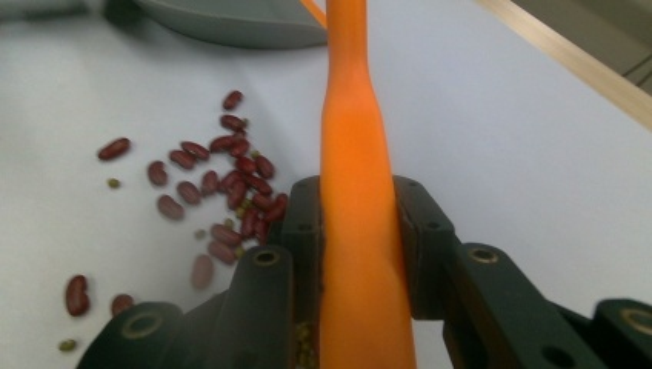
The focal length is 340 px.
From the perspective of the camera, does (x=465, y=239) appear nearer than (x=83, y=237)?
No

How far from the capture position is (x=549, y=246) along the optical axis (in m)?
0.179

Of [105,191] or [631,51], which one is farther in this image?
[631,51]

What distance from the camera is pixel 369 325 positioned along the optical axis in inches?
2.86

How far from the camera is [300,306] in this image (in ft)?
0.249

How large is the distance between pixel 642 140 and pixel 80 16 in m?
0.412

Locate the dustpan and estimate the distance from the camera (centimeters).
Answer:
[231, 23], 21.5 centimeters

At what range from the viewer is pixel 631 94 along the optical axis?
31.9 cm

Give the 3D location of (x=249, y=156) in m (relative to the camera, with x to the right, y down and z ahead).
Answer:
(-0.041, -0.015, 0.183)

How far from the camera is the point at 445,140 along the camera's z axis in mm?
214

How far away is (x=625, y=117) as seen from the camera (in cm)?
25.7

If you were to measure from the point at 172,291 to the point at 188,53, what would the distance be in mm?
163

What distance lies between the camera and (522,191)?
0.652 ft

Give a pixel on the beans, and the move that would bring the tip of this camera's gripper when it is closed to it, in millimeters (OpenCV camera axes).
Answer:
[231,185], offset (-56, -6, 57)

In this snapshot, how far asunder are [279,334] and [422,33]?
11.63 inches

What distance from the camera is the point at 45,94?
0.616 feet

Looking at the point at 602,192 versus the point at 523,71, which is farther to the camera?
the point at 523,71

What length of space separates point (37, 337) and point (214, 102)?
0.139 metres

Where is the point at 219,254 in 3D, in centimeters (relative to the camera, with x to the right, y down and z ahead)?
(-4.7, 3.2, 14.9)
